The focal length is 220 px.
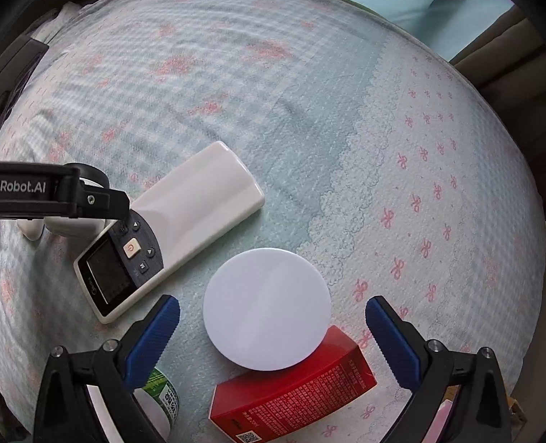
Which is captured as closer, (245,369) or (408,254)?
(245,369)

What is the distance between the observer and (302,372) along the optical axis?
0.107 m

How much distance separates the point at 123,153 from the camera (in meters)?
0.153

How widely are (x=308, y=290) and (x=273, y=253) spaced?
2.6 cm

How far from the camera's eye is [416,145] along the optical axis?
0.182 meters

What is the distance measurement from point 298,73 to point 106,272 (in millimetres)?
242

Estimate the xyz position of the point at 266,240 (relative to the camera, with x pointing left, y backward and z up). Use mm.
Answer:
(4, -152, -13)

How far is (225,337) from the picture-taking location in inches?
4.00

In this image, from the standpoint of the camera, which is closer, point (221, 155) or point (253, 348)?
point (253, 348)

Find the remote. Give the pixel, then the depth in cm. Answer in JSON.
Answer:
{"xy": [169, 227], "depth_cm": 12.9}

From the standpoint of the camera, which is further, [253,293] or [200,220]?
[200,220]

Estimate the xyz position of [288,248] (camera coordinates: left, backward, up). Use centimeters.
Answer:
(-1.0, -15.2, -1.9)

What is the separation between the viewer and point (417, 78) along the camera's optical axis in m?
0.212

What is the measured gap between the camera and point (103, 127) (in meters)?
0.156

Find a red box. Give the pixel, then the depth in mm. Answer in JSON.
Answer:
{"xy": [292, 389], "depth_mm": 98}

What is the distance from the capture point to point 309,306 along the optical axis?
108 mm

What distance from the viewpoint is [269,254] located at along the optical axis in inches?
4.37

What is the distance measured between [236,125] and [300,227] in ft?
0.313

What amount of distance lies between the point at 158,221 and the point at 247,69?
0.551 feet

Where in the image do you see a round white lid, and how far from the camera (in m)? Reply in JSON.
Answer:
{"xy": [266, 308], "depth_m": 0.106}
